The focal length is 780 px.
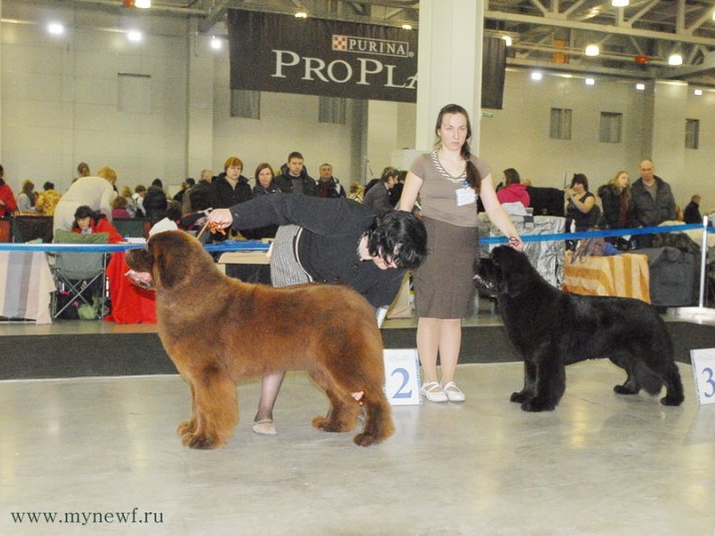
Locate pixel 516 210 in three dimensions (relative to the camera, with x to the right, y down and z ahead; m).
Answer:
(1.74, -0.63, 8.55)

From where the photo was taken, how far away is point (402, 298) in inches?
316

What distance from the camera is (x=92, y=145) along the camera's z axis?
56.1ft

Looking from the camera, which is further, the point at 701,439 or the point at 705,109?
the point at 705,109

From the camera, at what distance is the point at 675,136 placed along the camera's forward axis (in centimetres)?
2176

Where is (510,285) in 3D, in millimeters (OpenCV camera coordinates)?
(806, 95, 4112)

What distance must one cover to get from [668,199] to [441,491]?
7352 mm

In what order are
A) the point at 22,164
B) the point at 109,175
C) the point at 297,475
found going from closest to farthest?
1. the point at 297,475
2. the point at 109,175
3. the point at 22,164

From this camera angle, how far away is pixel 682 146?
2191cm

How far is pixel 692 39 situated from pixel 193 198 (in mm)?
13660

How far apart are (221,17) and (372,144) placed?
4431 mm

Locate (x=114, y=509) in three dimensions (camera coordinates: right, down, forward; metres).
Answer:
(-0.81, 0.80, 2.63)

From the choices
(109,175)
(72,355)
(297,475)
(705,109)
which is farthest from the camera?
(705,109)

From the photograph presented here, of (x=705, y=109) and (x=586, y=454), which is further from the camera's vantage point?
(x=705, y=109)

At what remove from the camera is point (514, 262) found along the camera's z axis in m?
4.10

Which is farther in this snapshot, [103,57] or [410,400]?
[103,57]

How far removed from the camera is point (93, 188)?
8.53 metres

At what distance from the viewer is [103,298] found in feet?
25.8

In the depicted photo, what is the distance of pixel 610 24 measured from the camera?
1842cm

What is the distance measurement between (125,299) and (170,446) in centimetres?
446

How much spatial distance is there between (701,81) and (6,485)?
2317 centimetres

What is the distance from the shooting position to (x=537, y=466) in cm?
321

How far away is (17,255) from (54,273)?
24.1 inches
